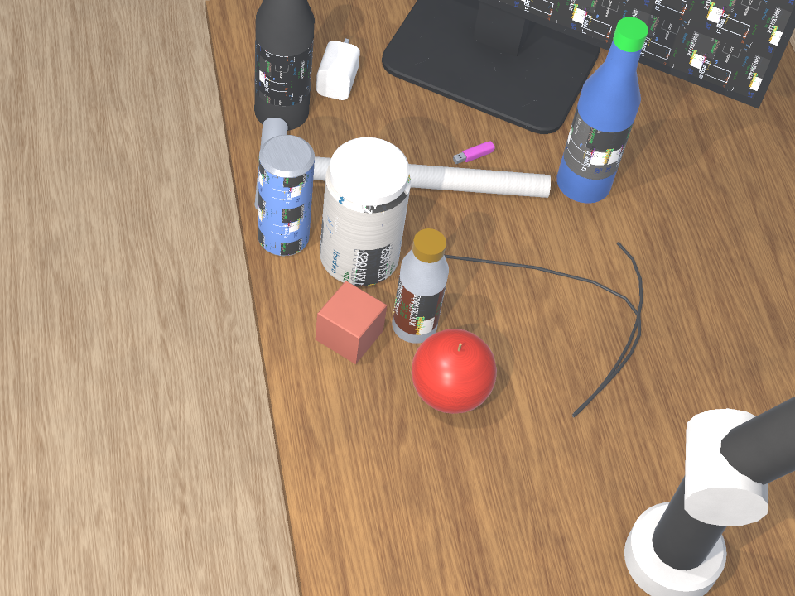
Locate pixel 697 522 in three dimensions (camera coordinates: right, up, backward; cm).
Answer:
(24.9, -18.7, -117.6)

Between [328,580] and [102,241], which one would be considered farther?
[102,241]

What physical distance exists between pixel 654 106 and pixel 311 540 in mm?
665

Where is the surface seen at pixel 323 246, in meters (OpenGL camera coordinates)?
(-0.074, 0.052, -1.414)

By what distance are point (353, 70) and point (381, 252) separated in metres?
0.266

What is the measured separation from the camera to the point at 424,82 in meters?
1.587

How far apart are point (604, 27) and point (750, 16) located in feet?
0.533

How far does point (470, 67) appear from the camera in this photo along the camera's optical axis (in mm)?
1606

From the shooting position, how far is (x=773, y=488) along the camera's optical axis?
1.344 meters

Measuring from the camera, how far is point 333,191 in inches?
52.57

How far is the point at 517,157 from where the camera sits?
155.0 centimetres

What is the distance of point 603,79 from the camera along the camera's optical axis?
1393mm

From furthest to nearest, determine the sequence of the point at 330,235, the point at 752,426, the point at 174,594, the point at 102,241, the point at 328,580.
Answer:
the point at 102,241
the point at 174,594
the point at 330,235
the point at 328,580
the point at 752,426

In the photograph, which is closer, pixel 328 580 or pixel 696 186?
pixel 328 580

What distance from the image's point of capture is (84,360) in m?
2.125

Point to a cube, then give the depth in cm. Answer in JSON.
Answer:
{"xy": [350, 322], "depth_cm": 134.9}

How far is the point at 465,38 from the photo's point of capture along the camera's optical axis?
64.24 inches

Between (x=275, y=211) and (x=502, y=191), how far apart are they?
26.1cm
